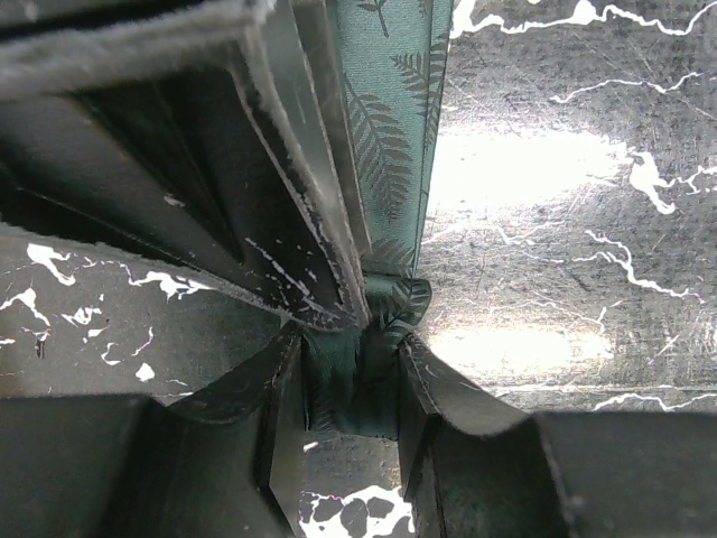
Is the camera closer to the surface at (458, 520) than to the surface at (575, 94)?
Answer:
yes
Tell me how far into the scene the surface at (327, 145) sits, measured from the camera. In centimetres, please. Number only.
Answer:
7.4
How far does the surface at (513, 81) lie from the point of view of this shot in centimetres? Number only.
Answer:
14.2
